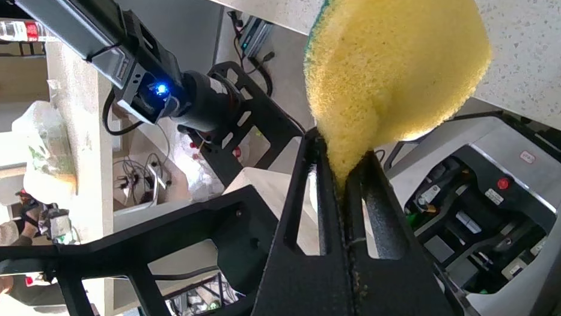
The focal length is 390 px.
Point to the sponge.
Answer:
[392, 40]

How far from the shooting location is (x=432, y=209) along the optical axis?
3.559ft

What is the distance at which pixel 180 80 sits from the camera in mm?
547

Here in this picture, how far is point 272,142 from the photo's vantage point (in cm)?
57.9

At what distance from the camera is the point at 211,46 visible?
2036mm

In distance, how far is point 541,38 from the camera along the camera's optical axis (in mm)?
303

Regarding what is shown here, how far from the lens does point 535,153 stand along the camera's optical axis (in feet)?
2.78

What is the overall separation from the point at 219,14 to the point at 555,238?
5.658 ft

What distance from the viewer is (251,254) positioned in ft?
0.90

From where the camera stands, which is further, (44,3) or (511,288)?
(511,288)

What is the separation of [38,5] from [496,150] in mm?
930

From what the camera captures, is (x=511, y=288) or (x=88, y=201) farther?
(x=88, y=201)

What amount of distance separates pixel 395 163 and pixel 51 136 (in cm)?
123.5

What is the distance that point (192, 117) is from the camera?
1.902ft

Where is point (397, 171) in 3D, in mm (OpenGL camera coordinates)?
(344, -40, -1124)

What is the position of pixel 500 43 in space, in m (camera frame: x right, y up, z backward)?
(0.192, 0.100, -0.325)

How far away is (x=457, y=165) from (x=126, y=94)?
849 millimetres
